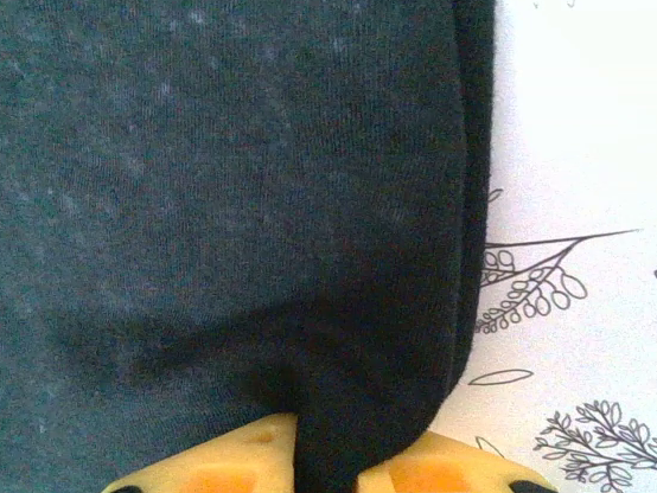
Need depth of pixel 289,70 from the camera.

Close to 77 millimetres.

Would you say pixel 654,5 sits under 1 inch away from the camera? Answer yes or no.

No

